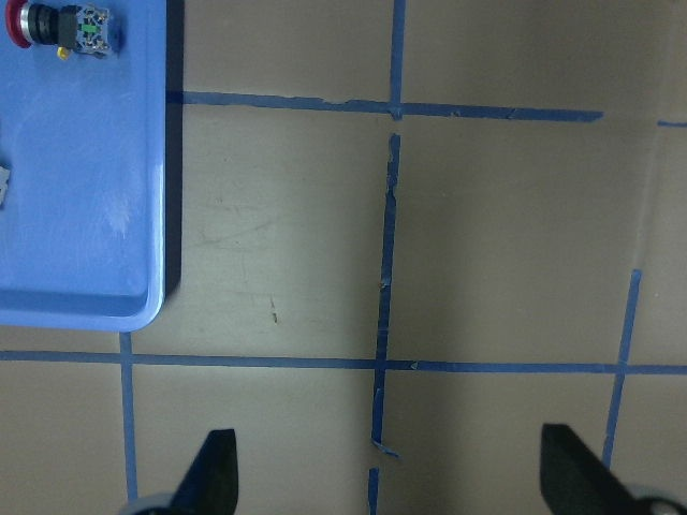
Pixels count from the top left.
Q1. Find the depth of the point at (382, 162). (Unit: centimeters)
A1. Around 43.9 cm.

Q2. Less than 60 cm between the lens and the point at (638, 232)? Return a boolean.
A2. true

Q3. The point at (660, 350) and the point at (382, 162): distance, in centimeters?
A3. Best guess: 33.2 cm.

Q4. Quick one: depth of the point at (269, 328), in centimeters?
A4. Looks like 46.4 cm.

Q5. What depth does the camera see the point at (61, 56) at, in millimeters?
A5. I'd estimate 397 mm.

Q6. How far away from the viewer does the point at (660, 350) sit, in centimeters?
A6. Roughly 48.8 cm from the viewpoint.

